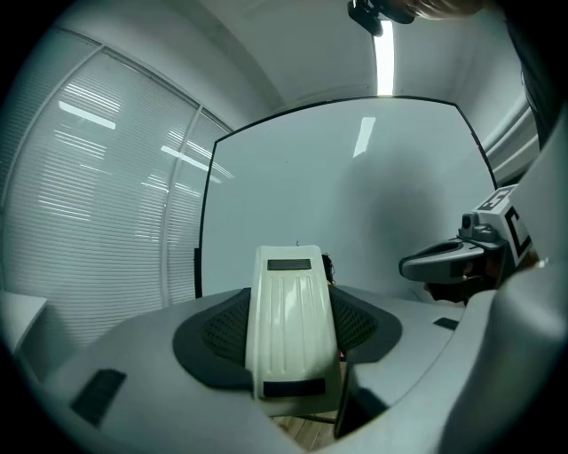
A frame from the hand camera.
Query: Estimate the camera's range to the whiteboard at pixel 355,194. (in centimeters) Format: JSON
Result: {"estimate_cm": 34}
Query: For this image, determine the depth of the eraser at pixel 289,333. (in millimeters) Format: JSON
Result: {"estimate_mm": 68}
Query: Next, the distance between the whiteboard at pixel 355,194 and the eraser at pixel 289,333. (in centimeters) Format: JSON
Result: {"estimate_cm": 37}
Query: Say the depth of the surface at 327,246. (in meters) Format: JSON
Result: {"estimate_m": 0.35}
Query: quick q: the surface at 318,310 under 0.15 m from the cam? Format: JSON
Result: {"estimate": true}
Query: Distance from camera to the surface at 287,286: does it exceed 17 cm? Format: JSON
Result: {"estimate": false}
